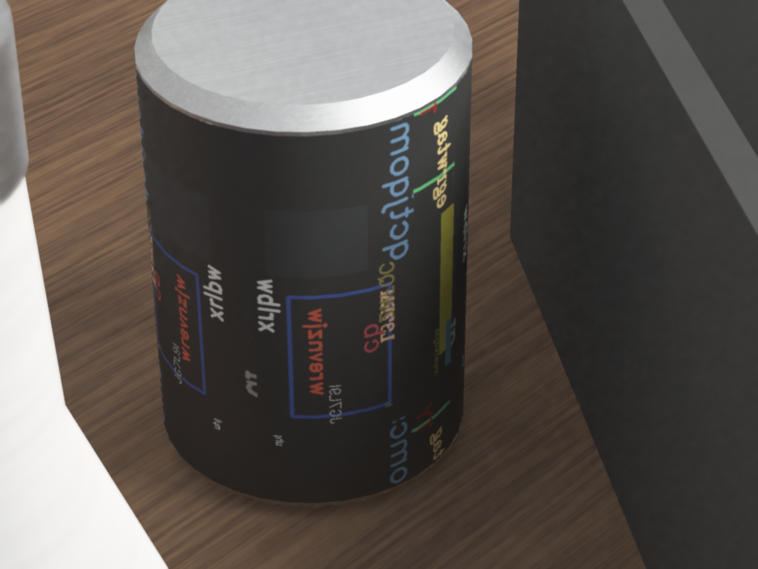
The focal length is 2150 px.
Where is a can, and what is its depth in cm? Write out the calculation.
Pixel: (308, 238)
Edge pixels: (150, 253), (466, 253)
Size in pixels = 466 - 150 = 316 px
True size ≈ 7.2 cm
Distance from the camera = focal length × true size / size in pixels = 2150 × 7.2 / 316 = 49.0 cm
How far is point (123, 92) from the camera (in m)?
0.662
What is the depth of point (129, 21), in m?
0.698
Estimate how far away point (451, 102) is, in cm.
45.8
